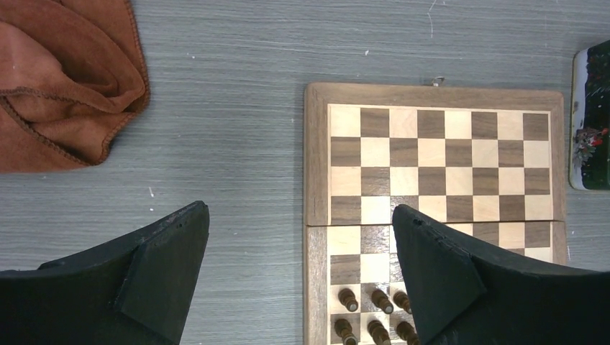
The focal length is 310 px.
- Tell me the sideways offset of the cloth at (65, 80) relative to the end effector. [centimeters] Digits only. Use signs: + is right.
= -18.3
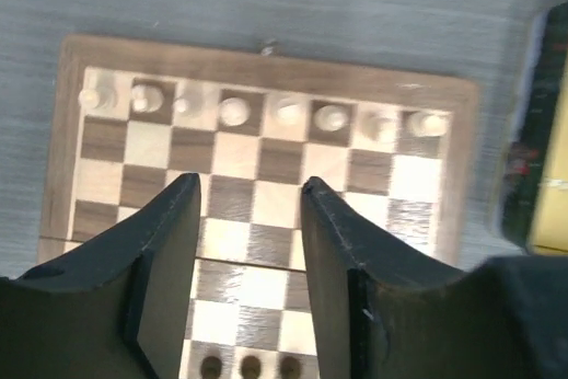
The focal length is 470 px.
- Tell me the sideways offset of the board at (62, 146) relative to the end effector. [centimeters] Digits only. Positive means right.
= -13.1
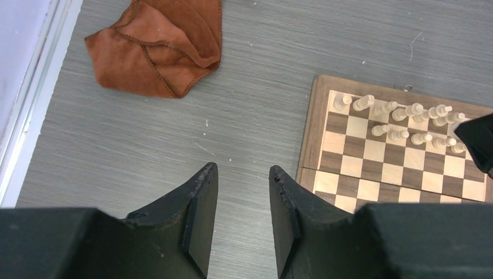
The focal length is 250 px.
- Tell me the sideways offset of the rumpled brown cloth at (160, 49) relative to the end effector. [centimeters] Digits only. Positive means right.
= -11.8
